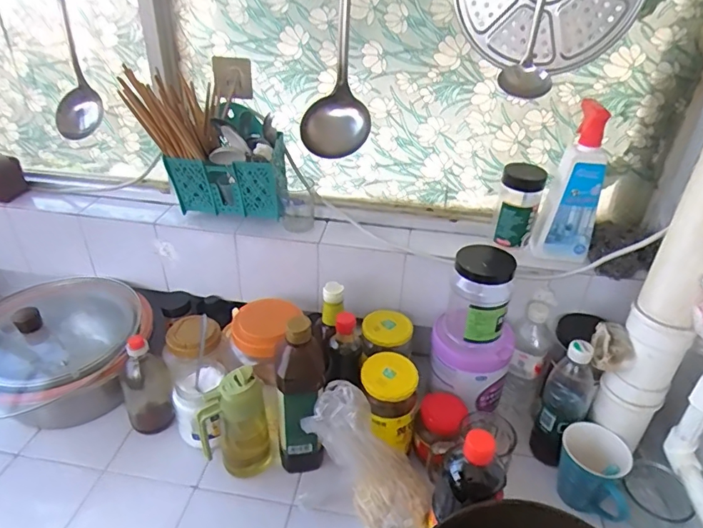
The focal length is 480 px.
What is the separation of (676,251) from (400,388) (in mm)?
391

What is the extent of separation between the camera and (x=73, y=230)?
92.6 centimetres

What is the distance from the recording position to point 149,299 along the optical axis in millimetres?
928

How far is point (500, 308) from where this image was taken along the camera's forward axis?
70.2 centimetres

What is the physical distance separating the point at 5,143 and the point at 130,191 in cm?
29.9

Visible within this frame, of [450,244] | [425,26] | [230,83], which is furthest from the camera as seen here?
[450,244]

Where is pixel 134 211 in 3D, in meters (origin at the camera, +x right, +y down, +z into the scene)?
(-0.418, -0.102, 0.932)

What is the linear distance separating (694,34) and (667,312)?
391 mm

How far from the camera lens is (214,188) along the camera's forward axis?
820 mm

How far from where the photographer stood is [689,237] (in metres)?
0.560

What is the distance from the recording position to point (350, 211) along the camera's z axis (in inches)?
34.68

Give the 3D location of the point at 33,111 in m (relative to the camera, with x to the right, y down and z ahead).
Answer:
(-0.596, -0.287, 0.906)

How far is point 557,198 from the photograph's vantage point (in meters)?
0.751

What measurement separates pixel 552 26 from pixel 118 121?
2.437 ft

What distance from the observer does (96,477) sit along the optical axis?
757 mm

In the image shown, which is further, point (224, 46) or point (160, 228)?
point (160, 228)

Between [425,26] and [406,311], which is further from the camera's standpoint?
[406,311]

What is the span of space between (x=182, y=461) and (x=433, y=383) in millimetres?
421

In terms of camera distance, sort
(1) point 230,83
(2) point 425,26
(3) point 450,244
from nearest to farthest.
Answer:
(2) point 425,26, (1) point 230,83, (3) point 450,244

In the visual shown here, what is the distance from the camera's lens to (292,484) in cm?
75.5

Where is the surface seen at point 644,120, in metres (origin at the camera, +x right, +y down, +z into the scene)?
(0.445, -0.218, 0.734)

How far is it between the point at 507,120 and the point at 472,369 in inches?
15.58

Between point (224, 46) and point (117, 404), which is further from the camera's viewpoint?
point (117, 404)
